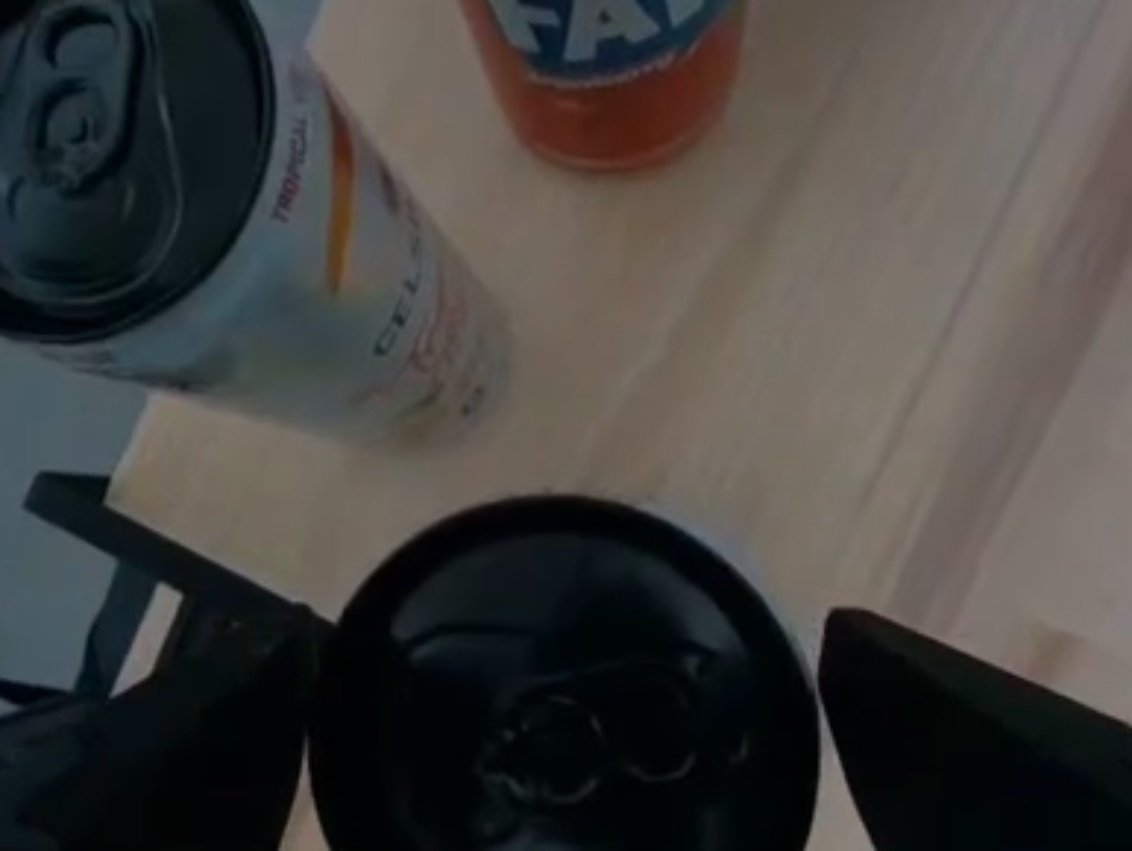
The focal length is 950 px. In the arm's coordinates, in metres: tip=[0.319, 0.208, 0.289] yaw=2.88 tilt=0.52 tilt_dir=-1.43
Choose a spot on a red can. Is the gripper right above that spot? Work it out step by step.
Red can: pixel (605, 27)
Going straight down, the gripper lands at: (578, 655)
Error right in the image ≈ 0.000 m
Error up in the image ≈ 0.114 m
Image right, in the arm's axes = (cos(yaw), sin(yaw)) = (cos(2.88), sin(2.88)) = (-0.966, 0.259)
Image up, in the arm's axes = (-sin(yaw), cos(yaw)) = (-0.259, -0.966)
Move = error right · image right + error up · image up = 0.000 · (-0.966, 0.259) + 0.114 · (-0.259, -0.966) = (-0.030, -0.110) m
Goal = tip + move = (0.319, 0.208) + (-0.030, -0.110) = (0.289, 0.098) m
Distance to move = √((-0.030)² + (-0.110)²) = 0.114 m
Lined up (within 0.02 m)? 0.114 ≥ 0.02, so no
